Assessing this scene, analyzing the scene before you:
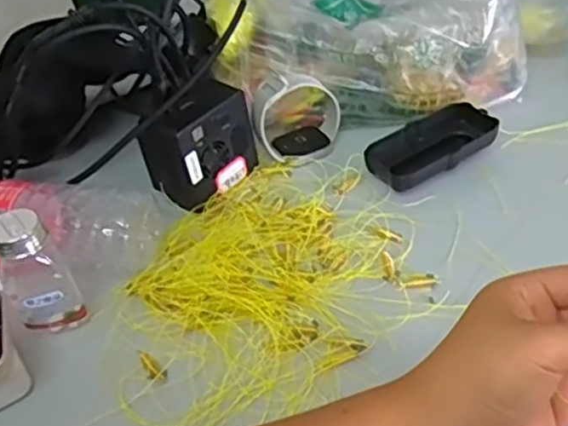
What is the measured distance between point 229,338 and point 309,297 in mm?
60

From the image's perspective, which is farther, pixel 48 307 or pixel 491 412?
pixel 48 307

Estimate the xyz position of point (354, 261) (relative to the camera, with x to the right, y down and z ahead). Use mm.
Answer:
(49, 34, 466)

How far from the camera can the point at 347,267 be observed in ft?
1.524

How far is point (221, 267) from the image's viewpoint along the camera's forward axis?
47.1cm

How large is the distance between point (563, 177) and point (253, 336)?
274 mm

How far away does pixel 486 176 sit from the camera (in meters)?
0.518

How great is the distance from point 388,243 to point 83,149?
299mm

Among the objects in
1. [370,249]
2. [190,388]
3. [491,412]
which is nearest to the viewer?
[491,412]

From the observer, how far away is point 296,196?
531 mm

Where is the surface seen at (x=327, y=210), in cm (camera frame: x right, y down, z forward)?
(3.3, -0.2, 50.8)

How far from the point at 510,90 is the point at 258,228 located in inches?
10.37

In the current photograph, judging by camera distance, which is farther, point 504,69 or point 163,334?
point 504,69

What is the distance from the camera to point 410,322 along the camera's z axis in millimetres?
424

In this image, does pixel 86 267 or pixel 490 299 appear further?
pixel 86 267

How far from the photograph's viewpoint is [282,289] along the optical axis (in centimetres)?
45.3

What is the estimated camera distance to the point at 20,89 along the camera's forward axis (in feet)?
1.561

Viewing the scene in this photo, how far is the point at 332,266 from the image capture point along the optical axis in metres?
0.466

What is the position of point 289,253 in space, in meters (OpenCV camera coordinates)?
(0.004, 0.029, 0.477)

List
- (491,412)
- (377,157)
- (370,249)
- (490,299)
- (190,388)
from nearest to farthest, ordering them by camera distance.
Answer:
(491,412) < (490,299) < (190,388) < (370,249) < (377,157)

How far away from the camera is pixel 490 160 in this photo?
0.528m

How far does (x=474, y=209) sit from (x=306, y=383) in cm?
19.4

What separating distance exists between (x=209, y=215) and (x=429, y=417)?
274mm
